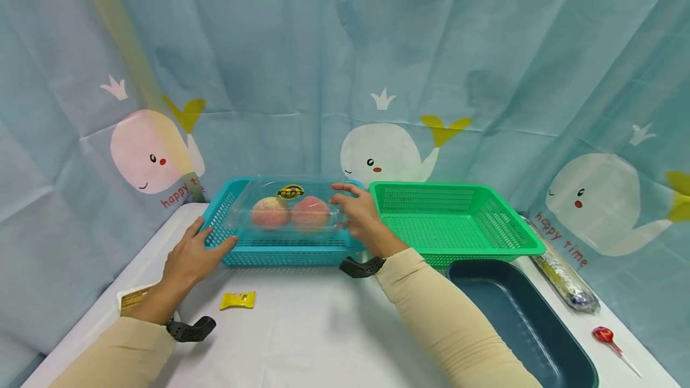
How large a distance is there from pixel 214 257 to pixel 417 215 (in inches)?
20.61

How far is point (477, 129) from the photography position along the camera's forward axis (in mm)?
595

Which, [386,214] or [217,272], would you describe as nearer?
[217,272]

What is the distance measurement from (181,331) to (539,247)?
0.649 m

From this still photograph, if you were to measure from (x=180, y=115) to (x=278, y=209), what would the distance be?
0.336 meters

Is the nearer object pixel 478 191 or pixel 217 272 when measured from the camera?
pixel 217 272

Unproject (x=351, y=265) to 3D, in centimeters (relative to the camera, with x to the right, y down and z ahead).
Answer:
(-0.1, 11.5, 36.3)

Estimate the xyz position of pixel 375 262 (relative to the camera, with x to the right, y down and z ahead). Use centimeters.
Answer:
(3.5, 11.4, 37.7)

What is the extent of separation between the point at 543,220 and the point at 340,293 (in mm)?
610

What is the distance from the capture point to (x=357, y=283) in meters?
0.523

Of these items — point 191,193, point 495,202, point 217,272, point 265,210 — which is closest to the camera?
point 265,210

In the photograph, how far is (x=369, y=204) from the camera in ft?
1.444

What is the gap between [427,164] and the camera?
0.661 m

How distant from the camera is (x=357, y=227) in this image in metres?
0.419

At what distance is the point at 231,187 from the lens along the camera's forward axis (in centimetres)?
63.2

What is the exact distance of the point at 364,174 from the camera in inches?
26.22

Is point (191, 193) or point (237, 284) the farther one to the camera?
point (191, 193)

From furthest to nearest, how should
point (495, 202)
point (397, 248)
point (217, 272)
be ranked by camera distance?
1. point (495, 202)
2. point (217, 272)
3. point (397, 248)

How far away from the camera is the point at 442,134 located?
60.0cm

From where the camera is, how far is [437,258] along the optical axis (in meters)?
0.540

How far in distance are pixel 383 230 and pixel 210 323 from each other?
30.8 centimetres

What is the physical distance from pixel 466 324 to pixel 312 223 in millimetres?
299

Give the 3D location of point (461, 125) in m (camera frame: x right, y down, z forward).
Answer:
(0.255, -0.179, 0.586)
